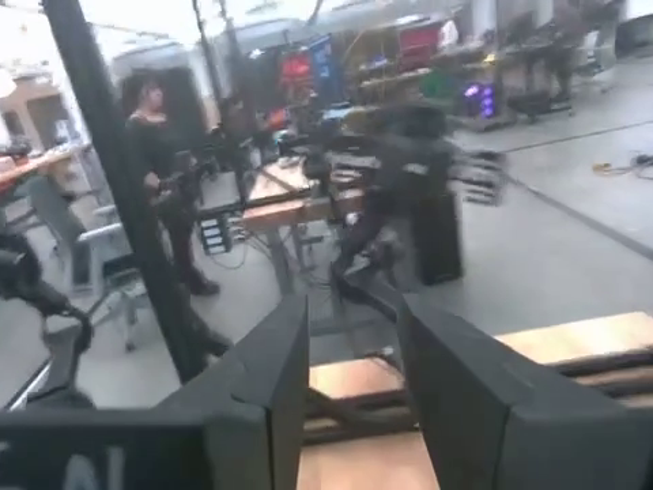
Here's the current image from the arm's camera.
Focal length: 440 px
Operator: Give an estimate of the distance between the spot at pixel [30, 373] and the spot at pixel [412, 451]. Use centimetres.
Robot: 275.8
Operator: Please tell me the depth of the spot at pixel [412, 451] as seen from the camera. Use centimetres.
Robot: 64.6
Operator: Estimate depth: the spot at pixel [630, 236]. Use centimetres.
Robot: 296.4
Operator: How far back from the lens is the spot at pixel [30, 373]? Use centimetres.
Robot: 257.9
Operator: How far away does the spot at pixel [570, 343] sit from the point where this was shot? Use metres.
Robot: 0.794
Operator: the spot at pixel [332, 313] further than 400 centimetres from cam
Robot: nope
